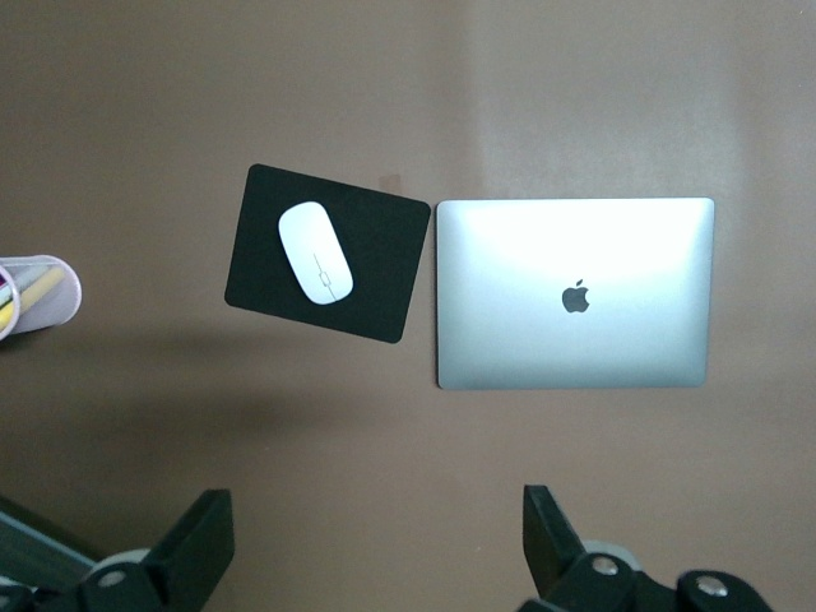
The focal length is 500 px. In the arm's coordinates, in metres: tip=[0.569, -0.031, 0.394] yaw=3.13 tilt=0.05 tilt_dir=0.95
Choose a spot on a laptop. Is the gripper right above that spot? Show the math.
Laptop: pixel (565, 293)
Going straight down, the gripper lands at: (413, 320)
Error right in the picture ≈ 0.169 m
Error up in the picture ≈ 0.028 m
Picture right, in the arm's axes = (cos(yaw), sin(yaw)) = (cos(3.13), sin(3.13)) = (-1.000, 0.012)
Picture up, in the arm's axes = (-sin(yaw), cos(yaw)) = (-0.012, -1.000)
Move = error right * picture right + error up * picture up = 0.169 * (-1.000, 0.012) + 0.028 * (-0.012, -1.000) = (-0.169, -0.026) m
Target = tip + move = (0.569, -0.031) + (-0.169, -0.026) = (0.400, -0.057) m
Length of the move = sqrt((-0.169)^2 + (-0.026)^2) = 0.171 m
Lined up (within 0.02 m)? 0.171 >= 0.02, so no
